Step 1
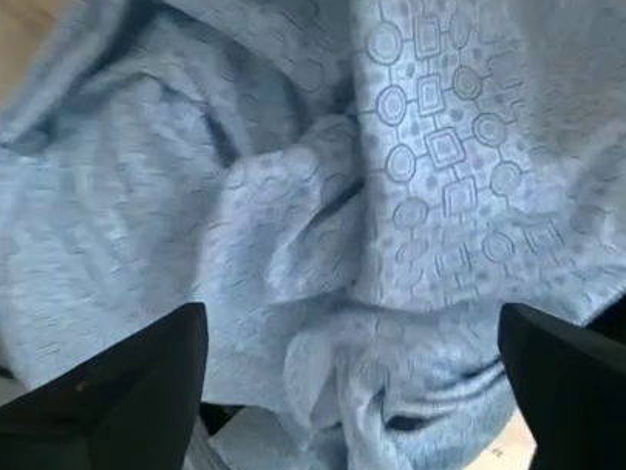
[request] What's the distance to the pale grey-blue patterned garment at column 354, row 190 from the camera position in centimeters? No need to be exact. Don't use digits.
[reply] fifteen centimetres
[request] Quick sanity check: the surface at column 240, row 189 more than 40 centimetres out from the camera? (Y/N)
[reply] N
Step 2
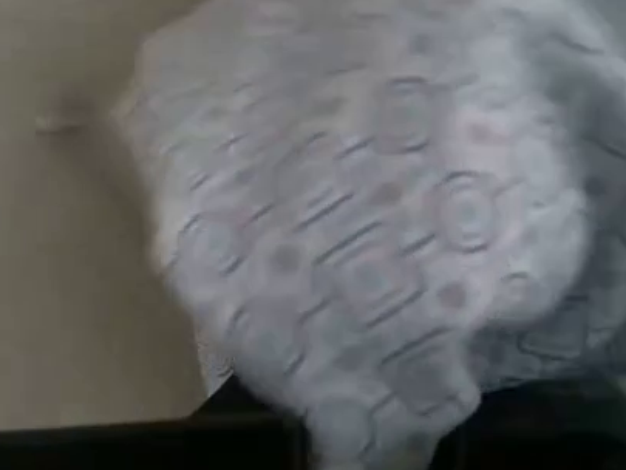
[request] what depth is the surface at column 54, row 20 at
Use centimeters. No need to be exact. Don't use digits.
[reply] twenty centimetres
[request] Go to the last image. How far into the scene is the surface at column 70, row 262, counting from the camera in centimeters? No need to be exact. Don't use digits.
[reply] twenty-four centimetres
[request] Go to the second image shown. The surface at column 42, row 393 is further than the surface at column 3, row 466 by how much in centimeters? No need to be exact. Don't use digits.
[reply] twenty-two centimetres
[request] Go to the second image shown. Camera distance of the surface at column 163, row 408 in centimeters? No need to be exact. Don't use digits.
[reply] twenty-six centimetres
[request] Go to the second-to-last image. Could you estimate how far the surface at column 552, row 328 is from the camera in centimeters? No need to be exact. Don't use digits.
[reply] nine centimetres
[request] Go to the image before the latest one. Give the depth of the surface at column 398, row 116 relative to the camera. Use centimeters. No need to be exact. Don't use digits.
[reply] thirteen centimetres
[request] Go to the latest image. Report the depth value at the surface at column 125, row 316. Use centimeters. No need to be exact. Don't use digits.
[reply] twenty-four centimetres
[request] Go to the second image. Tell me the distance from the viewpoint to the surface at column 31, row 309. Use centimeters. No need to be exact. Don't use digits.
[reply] twenty-four centimetres
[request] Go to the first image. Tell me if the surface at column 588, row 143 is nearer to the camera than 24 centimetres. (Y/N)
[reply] Y
